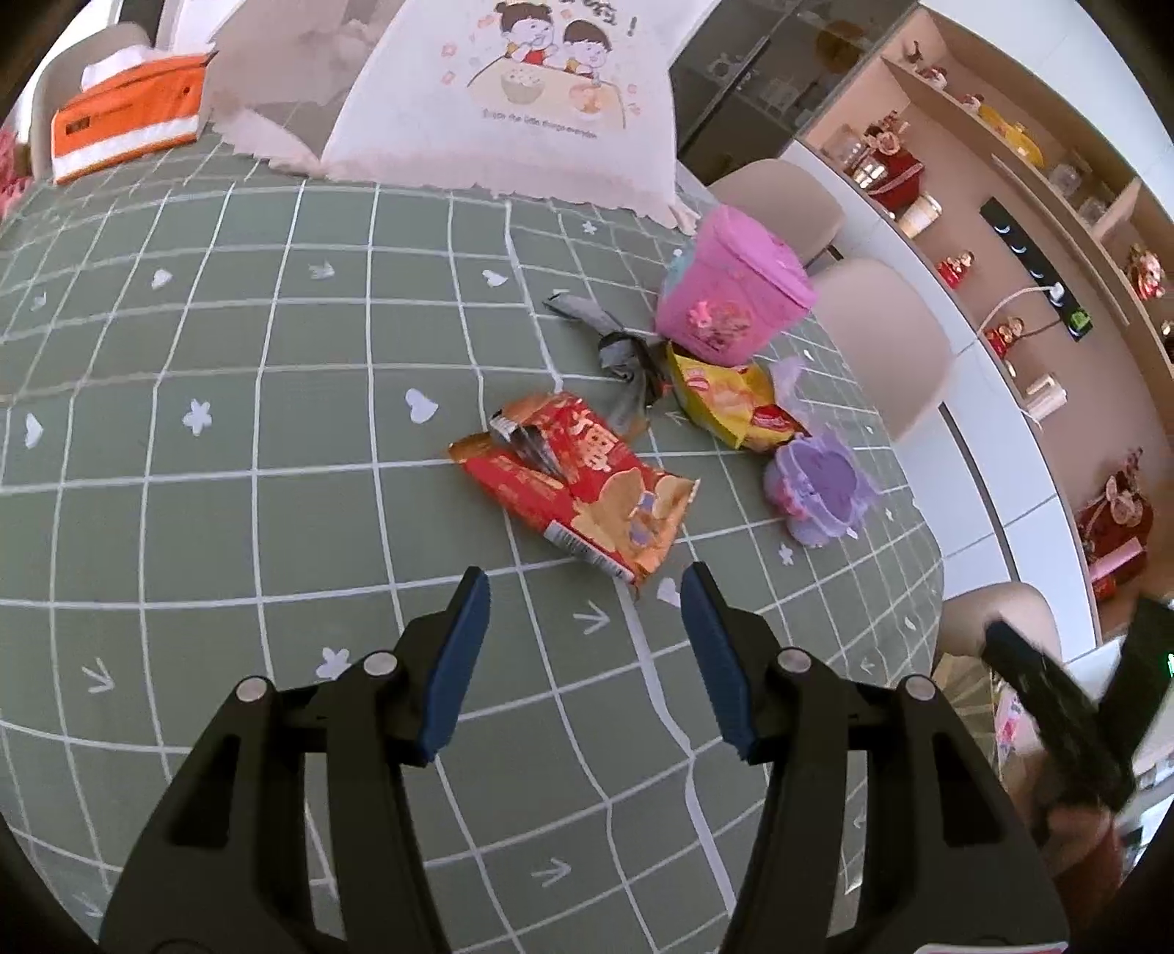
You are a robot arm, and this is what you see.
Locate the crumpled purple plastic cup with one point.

x=818, y=489

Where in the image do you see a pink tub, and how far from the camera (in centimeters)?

x=734, y=296, 27cm

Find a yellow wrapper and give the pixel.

x=726, y=403

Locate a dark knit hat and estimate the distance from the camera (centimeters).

not in frame

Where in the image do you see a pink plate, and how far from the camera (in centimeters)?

no pink plate in view

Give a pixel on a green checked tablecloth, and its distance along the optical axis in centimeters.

x=219, y=456, 14cm

